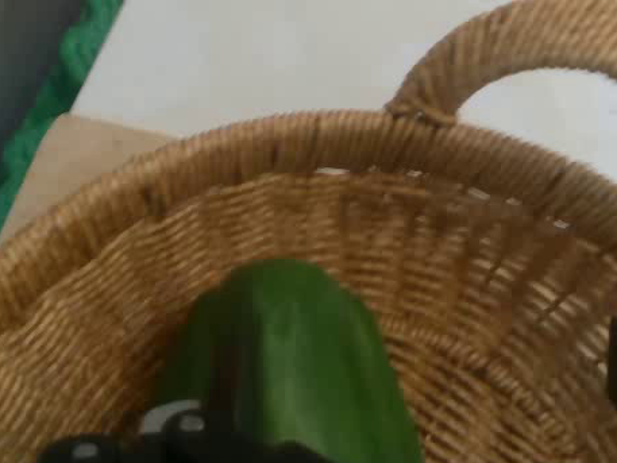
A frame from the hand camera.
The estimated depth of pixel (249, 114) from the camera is 34.5 cm.
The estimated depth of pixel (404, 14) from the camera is 37.4 cm.
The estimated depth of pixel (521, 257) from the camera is 26.9 cm.
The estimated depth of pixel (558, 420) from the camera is 27.9 cm.
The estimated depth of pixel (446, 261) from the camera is 27.6 cm.
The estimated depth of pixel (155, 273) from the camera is 25.6 cm.
